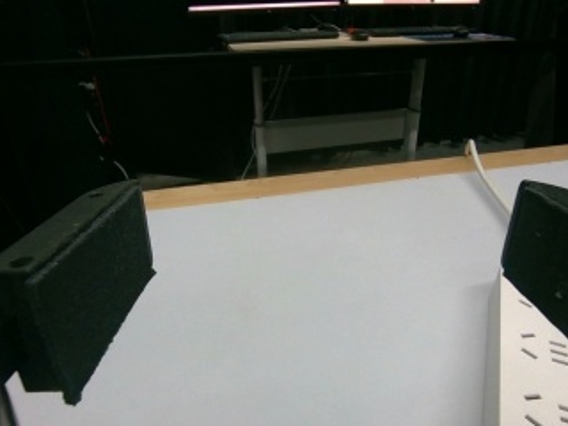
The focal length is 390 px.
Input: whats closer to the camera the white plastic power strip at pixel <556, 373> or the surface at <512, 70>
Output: white plastic power strip at pixel <556, 373>
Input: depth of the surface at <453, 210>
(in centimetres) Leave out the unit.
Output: 40.8
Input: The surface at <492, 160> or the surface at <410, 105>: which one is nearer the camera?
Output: surface at <492, 160>
